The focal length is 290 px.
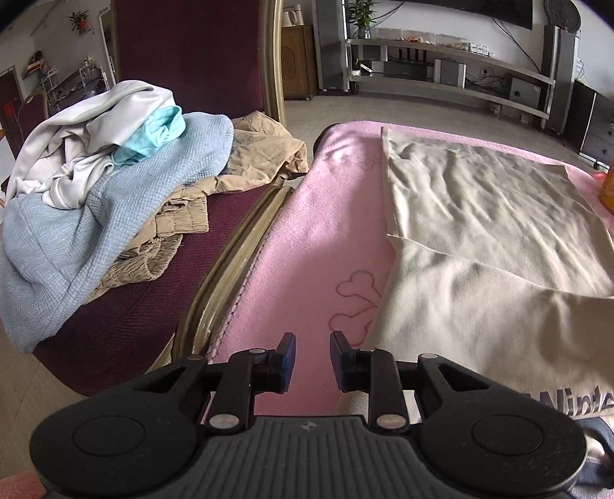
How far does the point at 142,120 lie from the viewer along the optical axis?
7.43 inches

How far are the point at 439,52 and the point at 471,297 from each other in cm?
221.9

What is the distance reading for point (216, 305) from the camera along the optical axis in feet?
0.81

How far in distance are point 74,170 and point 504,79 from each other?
2.65m

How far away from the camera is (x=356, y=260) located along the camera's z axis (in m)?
0.28

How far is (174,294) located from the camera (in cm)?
22.0

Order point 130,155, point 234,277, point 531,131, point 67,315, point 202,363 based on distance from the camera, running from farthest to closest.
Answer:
1. point 531,131
2. point 234,277
3. point 130,155
4. point 67,315
5. point 202,363

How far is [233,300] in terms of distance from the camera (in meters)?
0.26

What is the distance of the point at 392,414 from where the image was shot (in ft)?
0.21

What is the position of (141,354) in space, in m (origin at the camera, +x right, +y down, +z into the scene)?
(-0.135, 0.067, 0.193)

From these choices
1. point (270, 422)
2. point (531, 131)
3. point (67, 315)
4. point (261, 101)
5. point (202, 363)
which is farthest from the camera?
point (531, 131)

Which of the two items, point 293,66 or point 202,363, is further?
point 293,66

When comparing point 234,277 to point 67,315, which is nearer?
point 67,315

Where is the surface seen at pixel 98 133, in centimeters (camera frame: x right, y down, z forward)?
(-19.1, -12.5, 18.2)

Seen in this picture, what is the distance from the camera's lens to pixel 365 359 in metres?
0.10

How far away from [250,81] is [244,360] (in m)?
0.40

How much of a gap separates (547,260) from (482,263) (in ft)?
0.33

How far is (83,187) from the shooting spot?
7.63 inches

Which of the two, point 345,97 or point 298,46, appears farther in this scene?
point 345,97

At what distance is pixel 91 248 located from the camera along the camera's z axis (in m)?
0.17

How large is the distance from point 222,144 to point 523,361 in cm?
33.9

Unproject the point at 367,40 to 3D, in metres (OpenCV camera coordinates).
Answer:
(0.427, -1.718, 1.583)

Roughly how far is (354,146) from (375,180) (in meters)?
0.12
